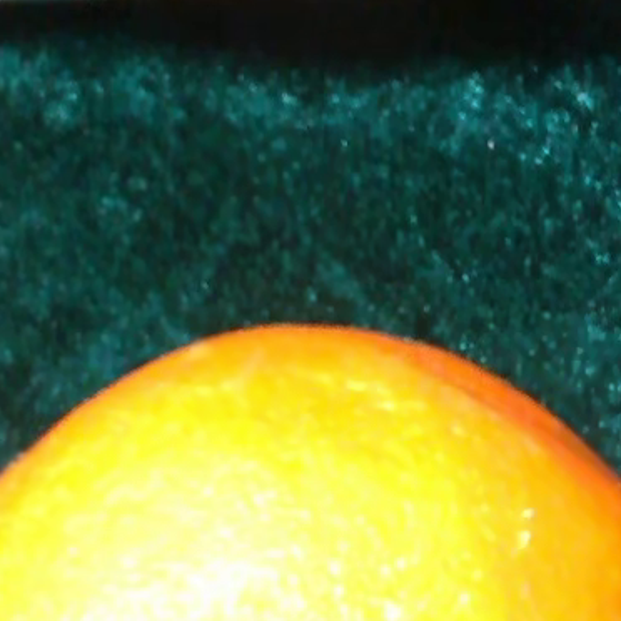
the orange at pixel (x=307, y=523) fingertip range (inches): 1.8
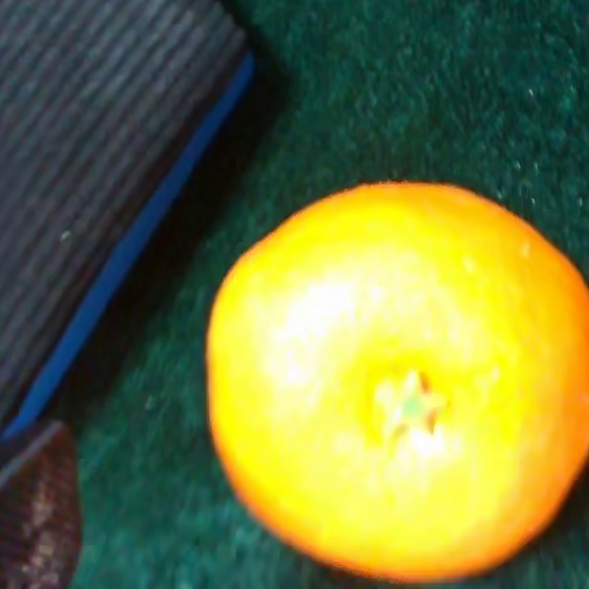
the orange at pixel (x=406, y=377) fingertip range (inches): 0.7
